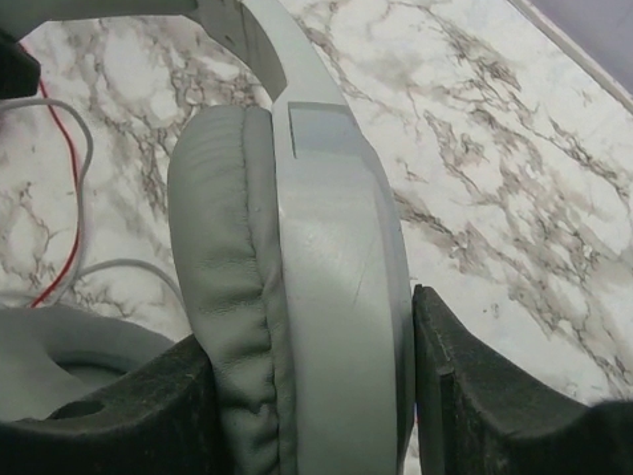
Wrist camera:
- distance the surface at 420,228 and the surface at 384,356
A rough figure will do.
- 40 cm.
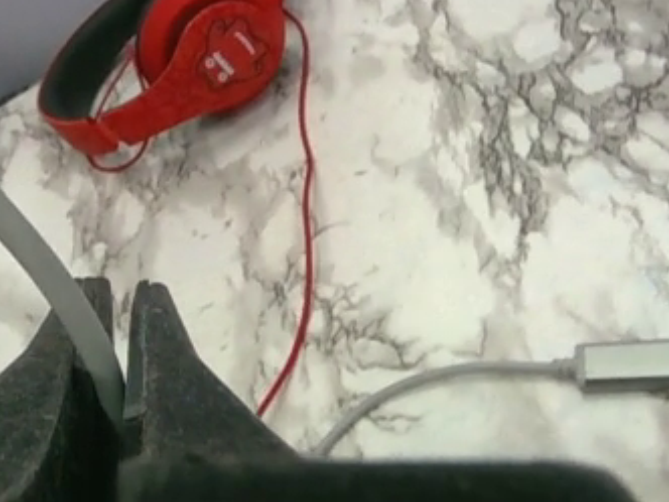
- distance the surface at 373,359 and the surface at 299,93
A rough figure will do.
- 20 cm.
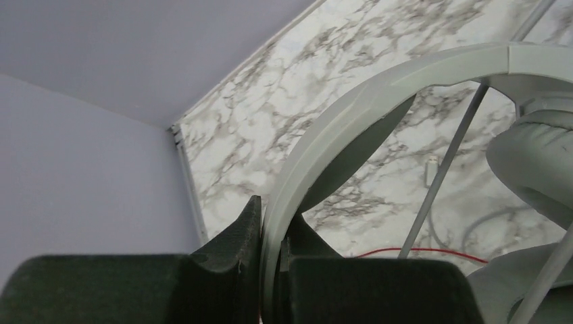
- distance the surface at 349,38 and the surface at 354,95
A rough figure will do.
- 50 cm.
